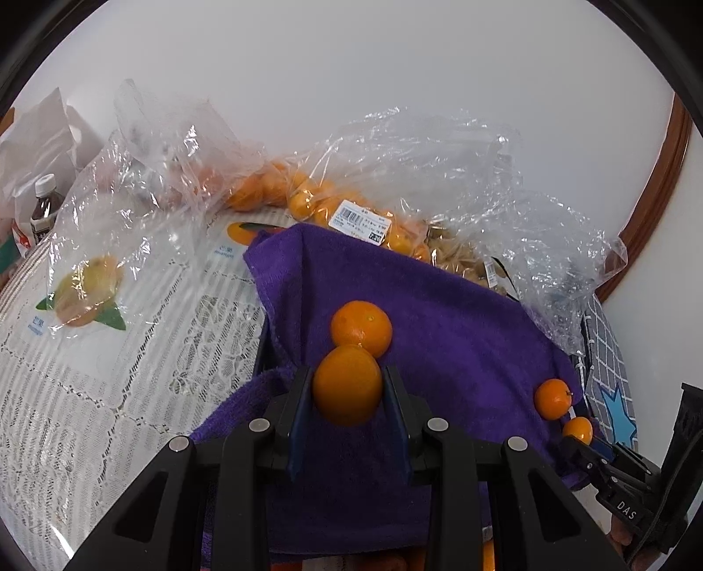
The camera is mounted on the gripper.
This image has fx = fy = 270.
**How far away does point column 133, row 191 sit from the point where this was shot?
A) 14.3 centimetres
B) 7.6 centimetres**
A

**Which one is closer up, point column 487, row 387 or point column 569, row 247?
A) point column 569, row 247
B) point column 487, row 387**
B

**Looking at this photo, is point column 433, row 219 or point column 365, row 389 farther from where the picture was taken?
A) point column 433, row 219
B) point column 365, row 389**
A

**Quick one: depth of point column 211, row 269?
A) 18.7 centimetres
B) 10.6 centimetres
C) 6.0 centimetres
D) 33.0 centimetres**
A

